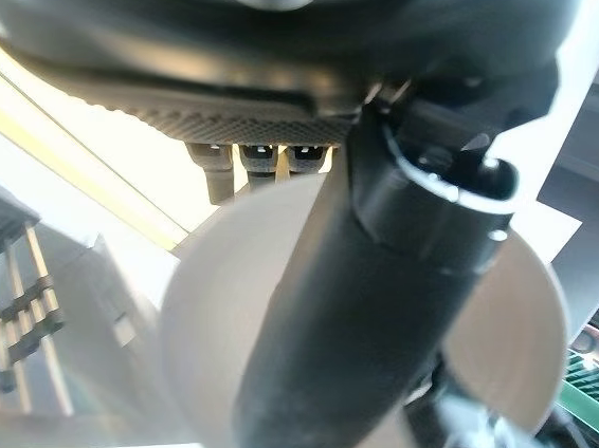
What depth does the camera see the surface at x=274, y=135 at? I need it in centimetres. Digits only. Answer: 7.6
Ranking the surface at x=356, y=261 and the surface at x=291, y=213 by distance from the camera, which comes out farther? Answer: surface at x=291, y=213
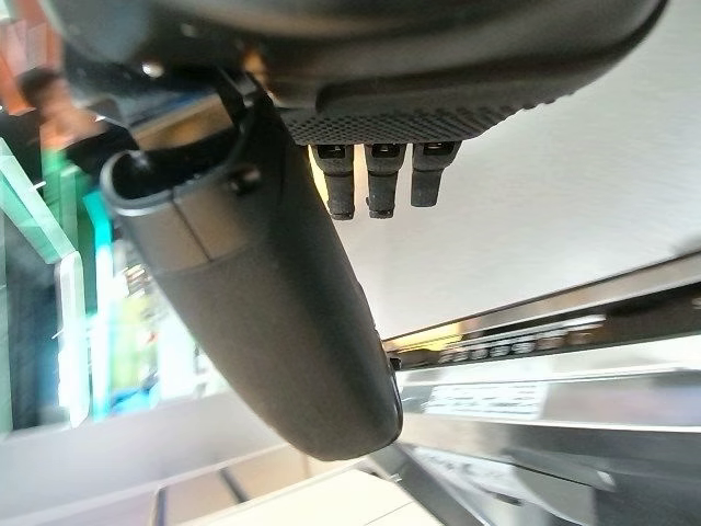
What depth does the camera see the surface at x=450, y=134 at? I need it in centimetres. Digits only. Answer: 8.0
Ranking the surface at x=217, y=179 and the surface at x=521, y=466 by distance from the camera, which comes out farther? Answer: surface at x=521, y=466
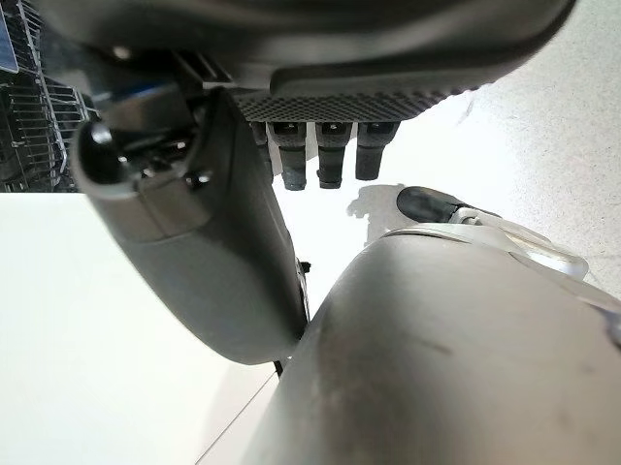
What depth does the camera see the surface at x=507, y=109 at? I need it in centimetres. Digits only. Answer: 59.5
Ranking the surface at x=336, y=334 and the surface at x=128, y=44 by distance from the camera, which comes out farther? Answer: surface at x=336, y=334
